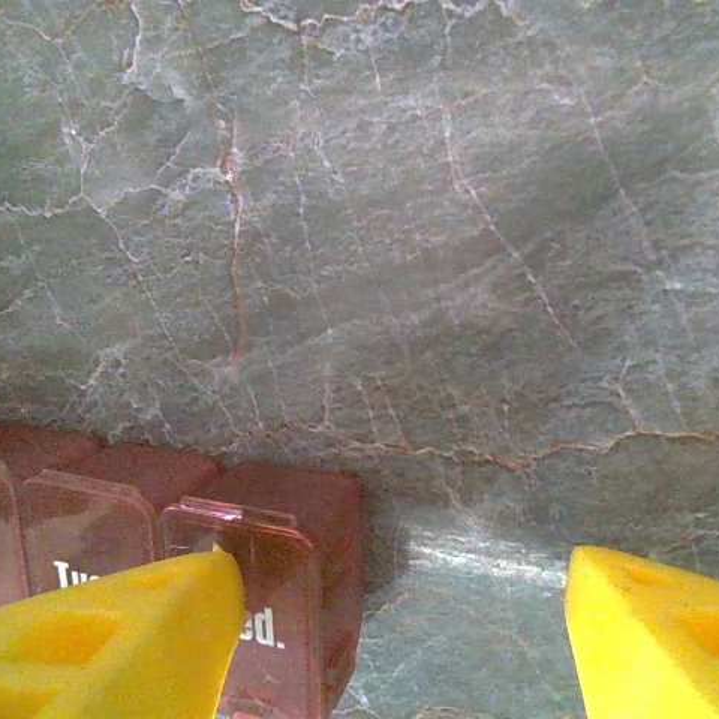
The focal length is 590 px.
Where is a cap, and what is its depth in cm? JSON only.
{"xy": [90, 528], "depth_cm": 9.8}
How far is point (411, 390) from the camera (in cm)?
9.9
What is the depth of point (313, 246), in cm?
9.9
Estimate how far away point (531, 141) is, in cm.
8.5
